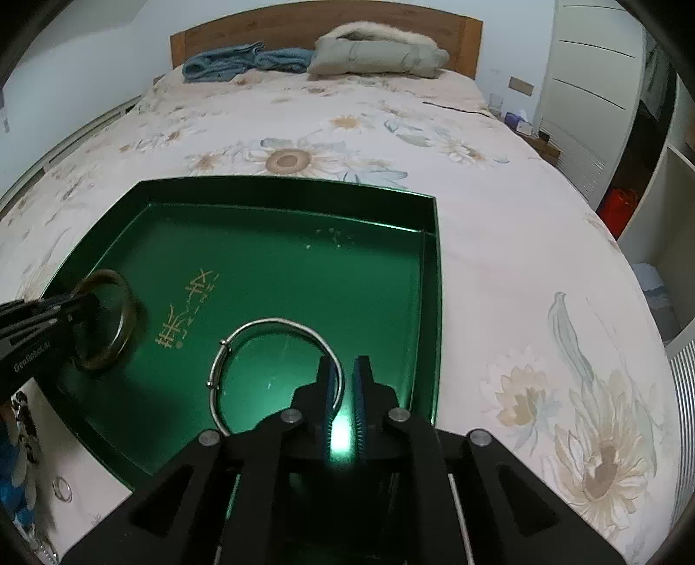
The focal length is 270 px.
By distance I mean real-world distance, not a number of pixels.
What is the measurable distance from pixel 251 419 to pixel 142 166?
44.3 centimetres

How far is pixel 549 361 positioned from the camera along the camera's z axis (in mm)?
125

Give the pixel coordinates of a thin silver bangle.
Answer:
(278,320)

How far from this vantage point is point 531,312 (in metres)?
0.150

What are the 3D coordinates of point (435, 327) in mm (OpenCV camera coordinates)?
(42, 16, 116)

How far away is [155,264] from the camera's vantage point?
0.578 ft

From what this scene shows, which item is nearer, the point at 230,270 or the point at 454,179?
the point at 230,270

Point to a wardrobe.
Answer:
(587, 87)

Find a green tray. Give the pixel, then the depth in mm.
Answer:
(304, 270), 174 mm

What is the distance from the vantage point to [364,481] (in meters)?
0.096

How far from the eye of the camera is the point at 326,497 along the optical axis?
91 mm

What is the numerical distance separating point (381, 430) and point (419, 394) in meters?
0.040

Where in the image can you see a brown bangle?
(128, 322)

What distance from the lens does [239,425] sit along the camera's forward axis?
0.363 ft

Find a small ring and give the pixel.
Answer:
(63, 489)

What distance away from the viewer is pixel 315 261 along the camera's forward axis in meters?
0.178

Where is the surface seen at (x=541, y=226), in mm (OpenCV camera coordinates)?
(212, -71, 222)

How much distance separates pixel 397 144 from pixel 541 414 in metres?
0.356

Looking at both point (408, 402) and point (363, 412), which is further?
point (408, 402)

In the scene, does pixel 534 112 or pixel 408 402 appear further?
pixel 534 112

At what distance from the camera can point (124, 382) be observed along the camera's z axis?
0.116 m
